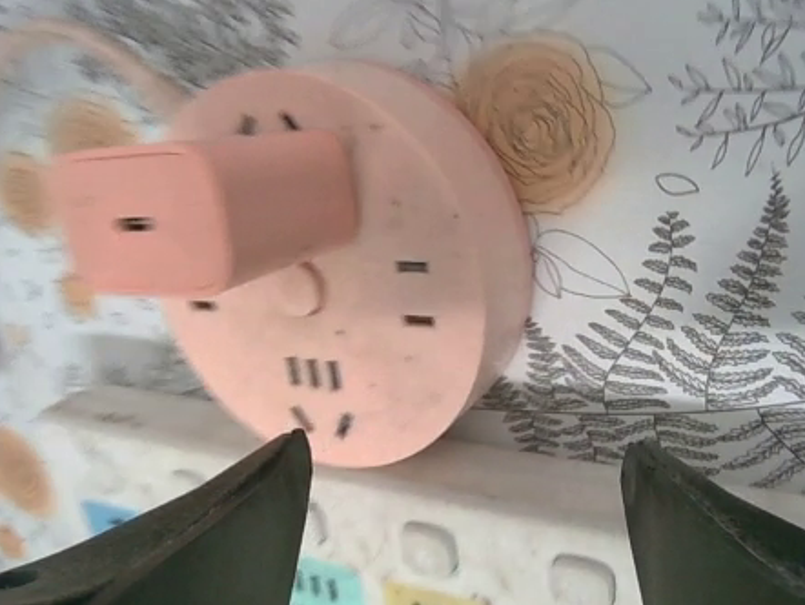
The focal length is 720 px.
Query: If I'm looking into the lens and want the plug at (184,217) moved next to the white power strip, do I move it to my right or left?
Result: left
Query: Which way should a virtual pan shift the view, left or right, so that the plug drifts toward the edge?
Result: right
